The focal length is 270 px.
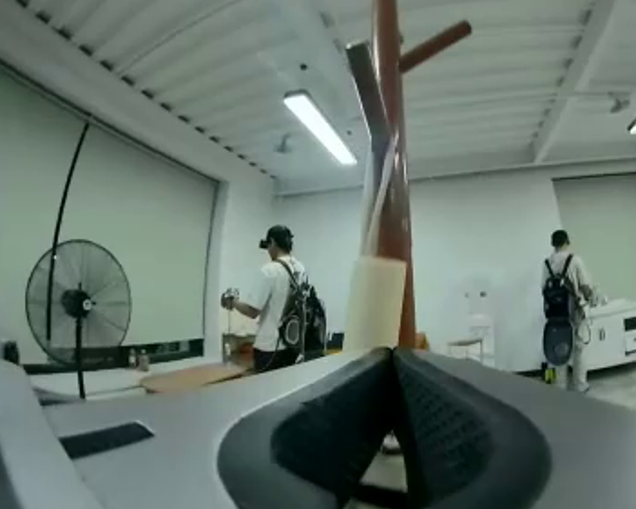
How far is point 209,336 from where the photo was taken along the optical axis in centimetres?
519.8

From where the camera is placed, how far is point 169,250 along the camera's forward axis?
4601 millimetres

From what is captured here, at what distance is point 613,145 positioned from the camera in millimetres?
3003

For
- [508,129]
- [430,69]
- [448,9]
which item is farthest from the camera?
[508,129]

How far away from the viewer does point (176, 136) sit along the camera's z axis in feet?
13.174

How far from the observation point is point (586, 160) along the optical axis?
10.868 feet

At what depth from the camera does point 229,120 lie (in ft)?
13.062

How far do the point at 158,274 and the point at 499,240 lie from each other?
592.3 centimetres

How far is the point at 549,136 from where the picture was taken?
2.981m

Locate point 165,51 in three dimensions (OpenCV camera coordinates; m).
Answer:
(-1.890, -2.201, 2.576)

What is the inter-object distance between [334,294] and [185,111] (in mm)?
4152

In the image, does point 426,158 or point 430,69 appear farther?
point 426,158

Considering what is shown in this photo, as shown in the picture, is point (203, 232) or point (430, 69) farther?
point (203, 232)

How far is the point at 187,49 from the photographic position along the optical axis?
2564 mm

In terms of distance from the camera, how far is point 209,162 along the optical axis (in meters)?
4.663

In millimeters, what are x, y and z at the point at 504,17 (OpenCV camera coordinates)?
(1680, -2270, 1607)

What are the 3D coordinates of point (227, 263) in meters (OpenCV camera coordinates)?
(-1.699, 0.187, 5.261)

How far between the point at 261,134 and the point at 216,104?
0.962 meters

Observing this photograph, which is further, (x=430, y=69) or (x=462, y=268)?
(x=462, y=268)

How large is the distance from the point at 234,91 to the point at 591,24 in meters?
4.276

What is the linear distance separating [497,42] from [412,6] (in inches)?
42.04

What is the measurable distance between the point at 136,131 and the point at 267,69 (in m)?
2.119

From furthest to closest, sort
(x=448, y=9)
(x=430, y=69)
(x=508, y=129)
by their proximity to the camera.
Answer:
(x=508, y=129) → (x=430, y=69) → (x=448, y=9)
